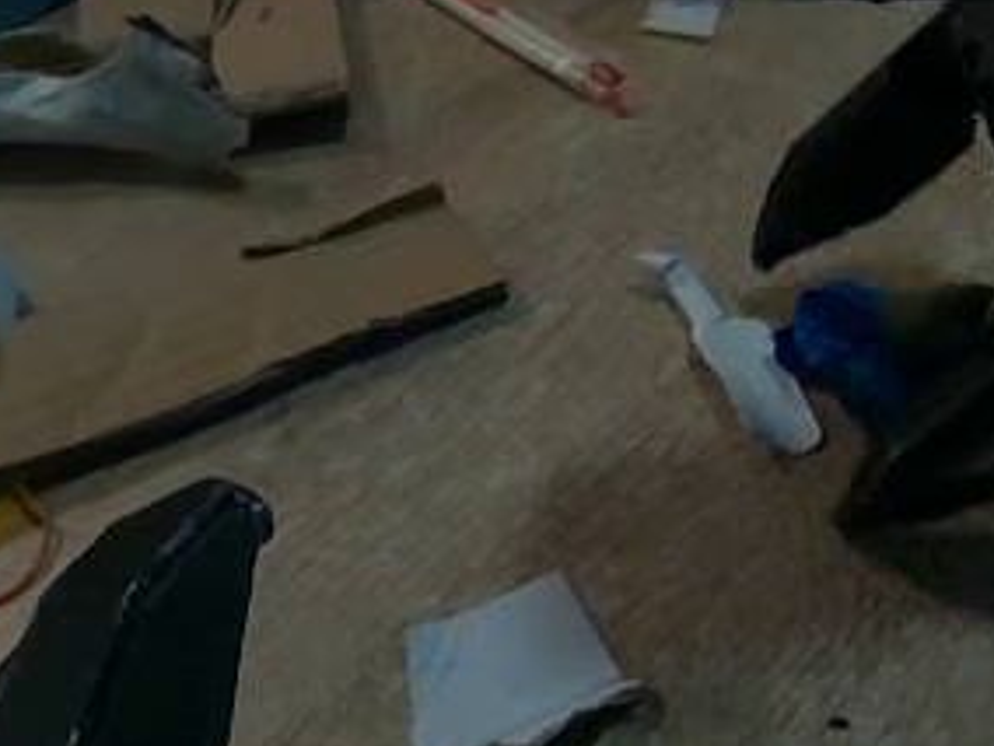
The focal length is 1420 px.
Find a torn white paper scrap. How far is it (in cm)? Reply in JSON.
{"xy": [516, 674], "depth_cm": 25.1}
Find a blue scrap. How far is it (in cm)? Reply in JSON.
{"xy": [845, 344], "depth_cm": 28.9}
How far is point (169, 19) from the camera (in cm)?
41.8
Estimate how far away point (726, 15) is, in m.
0.404
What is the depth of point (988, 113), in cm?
23.9
